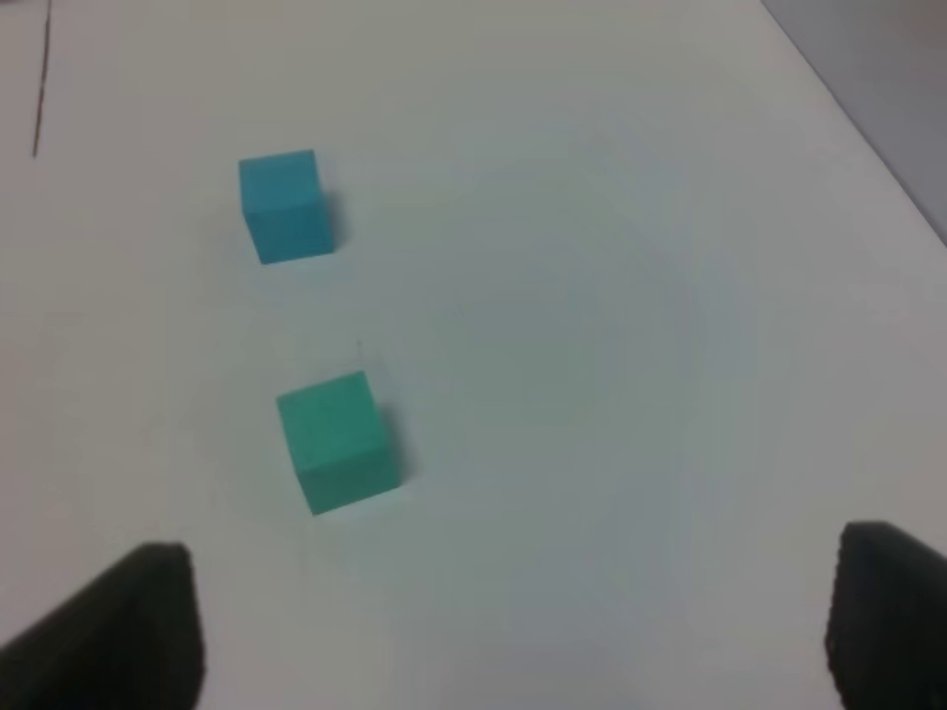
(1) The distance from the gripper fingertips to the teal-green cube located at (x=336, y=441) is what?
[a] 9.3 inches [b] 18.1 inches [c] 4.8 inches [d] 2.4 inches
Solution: [a] 9.3 inches
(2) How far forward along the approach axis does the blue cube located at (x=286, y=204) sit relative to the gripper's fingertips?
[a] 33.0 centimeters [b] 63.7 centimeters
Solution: [a] 33.0 centimeters
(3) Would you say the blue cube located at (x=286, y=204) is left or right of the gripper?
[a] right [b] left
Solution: [b] left
